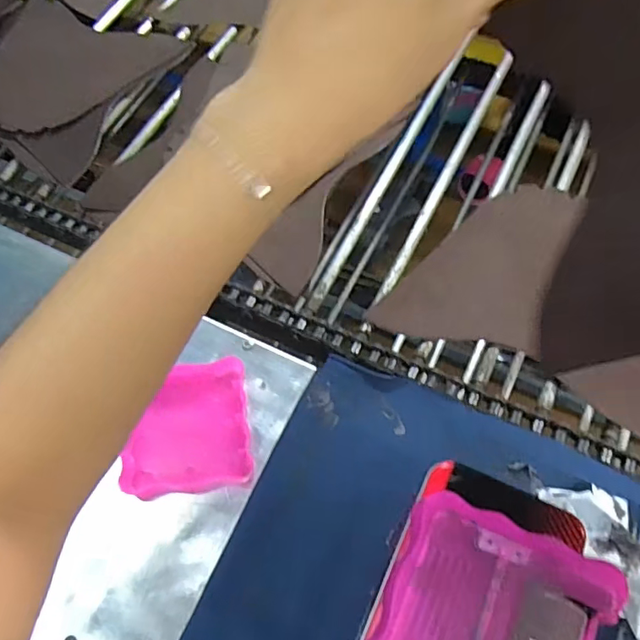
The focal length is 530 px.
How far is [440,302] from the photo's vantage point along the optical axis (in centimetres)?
52.3

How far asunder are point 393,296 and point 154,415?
0.253 m

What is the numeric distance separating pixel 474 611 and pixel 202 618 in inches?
8.12

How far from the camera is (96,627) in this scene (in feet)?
1.216

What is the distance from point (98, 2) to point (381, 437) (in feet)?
2.369

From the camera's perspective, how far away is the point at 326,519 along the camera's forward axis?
39.9 centimetres

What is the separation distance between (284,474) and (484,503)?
0.159m

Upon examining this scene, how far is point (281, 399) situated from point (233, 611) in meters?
0.170

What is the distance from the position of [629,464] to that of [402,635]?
0.292 meters

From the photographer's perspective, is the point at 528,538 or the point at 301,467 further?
the point at 301,467

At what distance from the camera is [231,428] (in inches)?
17.34

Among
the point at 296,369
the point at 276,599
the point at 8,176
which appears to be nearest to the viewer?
the point at 276,599

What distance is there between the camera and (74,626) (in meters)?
0.371

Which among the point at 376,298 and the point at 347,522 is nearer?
the point at 347,522

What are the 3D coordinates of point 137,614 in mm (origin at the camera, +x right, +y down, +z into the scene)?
(-139, 225, 381)

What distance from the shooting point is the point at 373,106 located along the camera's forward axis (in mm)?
202

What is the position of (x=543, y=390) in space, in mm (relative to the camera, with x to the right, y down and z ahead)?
(198, 64, 483)

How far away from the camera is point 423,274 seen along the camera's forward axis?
0.538 m

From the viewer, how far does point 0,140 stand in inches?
24.62

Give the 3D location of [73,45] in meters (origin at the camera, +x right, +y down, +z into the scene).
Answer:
(-0.327, -0.361, 0.715)

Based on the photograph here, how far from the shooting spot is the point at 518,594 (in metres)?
0.267

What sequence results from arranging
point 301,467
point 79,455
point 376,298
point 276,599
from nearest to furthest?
point 79,455 → point 276,599 → point 301,467 → point 376,298

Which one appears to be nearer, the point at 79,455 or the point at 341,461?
the point at 79,455
